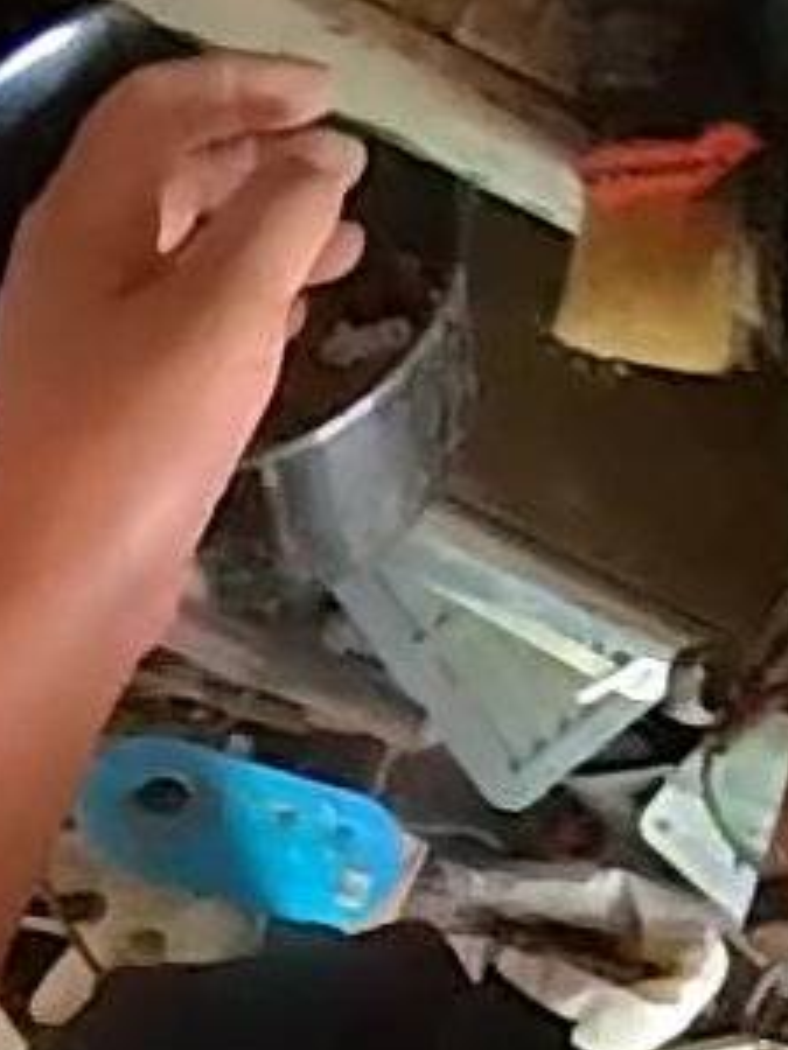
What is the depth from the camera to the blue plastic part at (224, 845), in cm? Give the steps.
Edge pixels: (81, 788), (407, 889)
True size parallel to the image plane ≈ 18.6 cm
Apparent size = sqrt((407 - 81)^2 + (889 - 788)^2) = 341 px
Focal length ≈ 2010 px
Distance = focal length * true size / apparent size = 2010 * 18.6 / 341 = 109.6 cm
